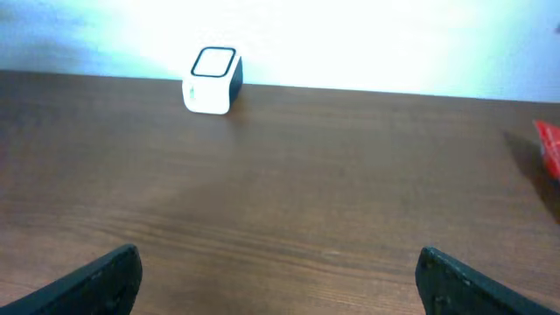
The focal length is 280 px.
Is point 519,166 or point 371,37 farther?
point 371,37

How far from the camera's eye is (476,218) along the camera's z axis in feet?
1.10

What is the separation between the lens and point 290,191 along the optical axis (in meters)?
0.38

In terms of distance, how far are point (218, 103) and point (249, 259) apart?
0.31m

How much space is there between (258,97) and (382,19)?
274mm

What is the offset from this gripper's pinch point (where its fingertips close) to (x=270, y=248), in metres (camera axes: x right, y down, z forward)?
(-0.007, 0.067, 0.216)

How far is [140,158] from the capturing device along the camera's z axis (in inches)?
17.34

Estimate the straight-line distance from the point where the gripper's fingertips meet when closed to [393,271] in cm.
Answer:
24.0

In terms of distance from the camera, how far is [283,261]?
0.30 meters

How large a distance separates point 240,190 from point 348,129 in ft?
0.73

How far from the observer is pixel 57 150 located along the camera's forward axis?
1.525 ft

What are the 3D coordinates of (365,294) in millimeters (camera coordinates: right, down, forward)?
(84, 132, 270)

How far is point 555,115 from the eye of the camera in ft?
1.66

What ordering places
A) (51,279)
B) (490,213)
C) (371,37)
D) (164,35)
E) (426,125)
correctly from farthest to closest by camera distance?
(164,35)
(371,37)
(426,125)
(490,213)
(51,279)

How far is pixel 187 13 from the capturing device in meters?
0.57

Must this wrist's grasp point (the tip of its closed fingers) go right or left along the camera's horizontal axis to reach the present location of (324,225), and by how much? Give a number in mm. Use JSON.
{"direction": "right", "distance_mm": 55}

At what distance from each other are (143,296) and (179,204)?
0.12 metres

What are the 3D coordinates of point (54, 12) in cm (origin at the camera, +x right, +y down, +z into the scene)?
(-49.5, -32.0, 62.5)

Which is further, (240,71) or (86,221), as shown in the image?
(240,71)

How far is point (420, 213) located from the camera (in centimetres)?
34.3

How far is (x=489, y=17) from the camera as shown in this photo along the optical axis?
0.48 meters

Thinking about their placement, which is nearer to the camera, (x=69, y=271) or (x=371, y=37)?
(x=69, y=271)

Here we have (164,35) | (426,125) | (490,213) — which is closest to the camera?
(490,213)

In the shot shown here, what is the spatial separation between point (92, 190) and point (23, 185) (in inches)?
4.17

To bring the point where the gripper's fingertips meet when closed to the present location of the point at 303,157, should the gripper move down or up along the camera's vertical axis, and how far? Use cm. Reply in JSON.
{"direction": "up", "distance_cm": 3.3}

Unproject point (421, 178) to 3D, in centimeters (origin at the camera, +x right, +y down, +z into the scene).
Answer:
(19.8, 3.1, 38.9)

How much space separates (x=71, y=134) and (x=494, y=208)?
0.66 metres
